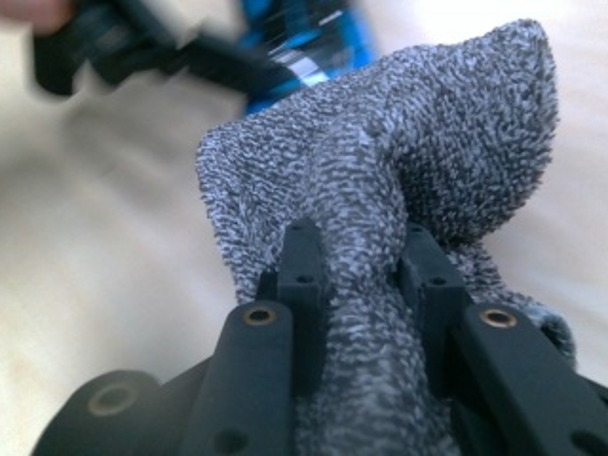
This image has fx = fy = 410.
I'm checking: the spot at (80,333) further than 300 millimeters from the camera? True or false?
False.

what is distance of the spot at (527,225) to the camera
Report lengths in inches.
6.1 inches.

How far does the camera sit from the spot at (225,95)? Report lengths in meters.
0.229 meters or so.

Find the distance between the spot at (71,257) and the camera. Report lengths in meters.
Close to 0.192 meters.

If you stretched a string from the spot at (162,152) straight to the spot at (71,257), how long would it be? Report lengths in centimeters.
Straight line: 6.6 centimeters.

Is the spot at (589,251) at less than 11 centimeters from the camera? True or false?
False.

